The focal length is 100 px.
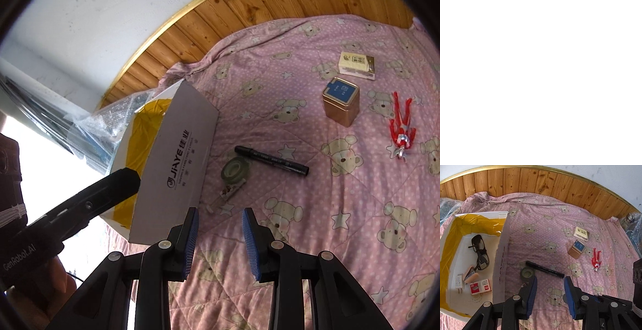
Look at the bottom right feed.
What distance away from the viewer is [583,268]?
0.35 m

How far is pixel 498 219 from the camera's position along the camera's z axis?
0.30 metres

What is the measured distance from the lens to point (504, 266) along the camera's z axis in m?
0.28

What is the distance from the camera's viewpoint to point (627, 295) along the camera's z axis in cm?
29.8

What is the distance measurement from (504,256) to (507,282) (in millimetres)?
82

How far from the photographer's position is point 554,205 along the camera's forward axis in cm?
52.8

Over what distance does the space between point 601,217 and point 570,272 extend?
536 mm

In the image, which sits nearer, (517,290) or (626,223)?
(517,290)

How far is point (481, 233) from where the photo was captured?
34.7 centimetres

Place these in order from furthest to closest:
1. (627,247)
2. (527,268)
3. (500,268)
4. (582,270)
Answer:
(627,247) → (582,270) → (527,268) → (500,268)

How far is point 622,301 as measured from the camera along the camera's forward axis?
0.12m

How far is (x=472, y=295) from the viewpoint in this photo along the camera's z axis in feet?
0.76

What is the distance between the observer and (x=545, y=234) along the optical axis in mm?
424

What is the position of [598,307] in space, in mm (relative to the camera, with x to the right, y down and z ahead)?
(47, 50, 62)

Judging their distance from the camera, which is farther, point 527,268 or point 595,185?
point 595,185

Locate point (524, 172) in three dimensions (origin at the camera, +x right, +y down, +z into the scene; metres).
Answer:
(-0.092, -0.377, 0.395)

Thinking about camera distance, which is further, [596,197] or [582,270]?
[596,197]

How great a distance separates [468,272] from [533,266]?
224mm

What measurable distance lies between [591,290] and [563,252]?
0.599ft

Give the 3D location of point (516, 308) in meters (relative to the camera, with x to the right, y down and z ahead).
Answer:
(-0.021, 0.048, 0.068)

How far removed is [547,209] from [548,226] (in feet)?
0.37

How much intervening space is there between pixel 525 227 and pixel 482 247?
0.646 ft

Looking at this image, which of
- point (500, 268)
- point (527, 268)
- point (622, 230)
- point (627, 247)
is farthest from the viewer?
point (622, 230)
